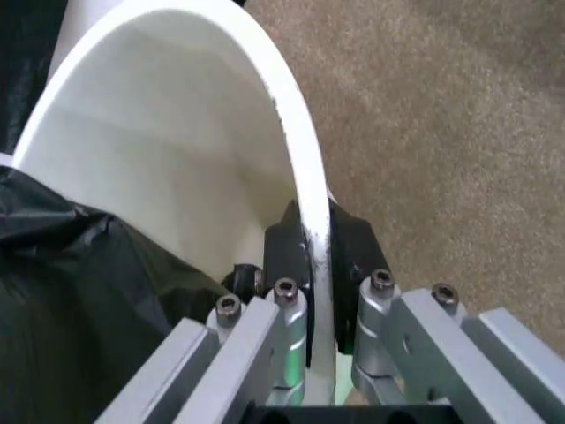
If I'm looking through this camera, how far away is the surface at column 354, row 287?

approximately 9.2 cm

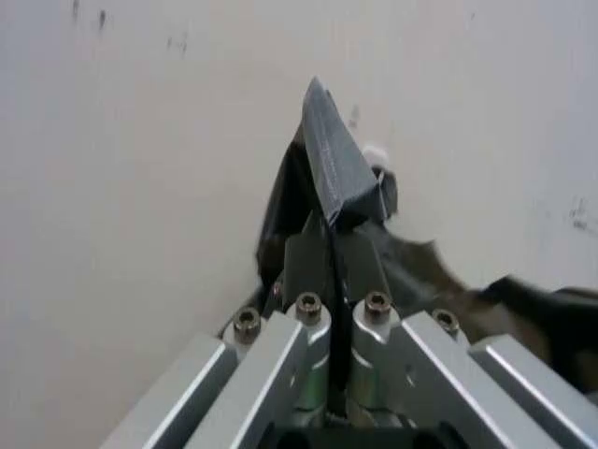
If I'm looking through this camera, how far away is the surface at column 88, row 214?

approximately 42.6 cm

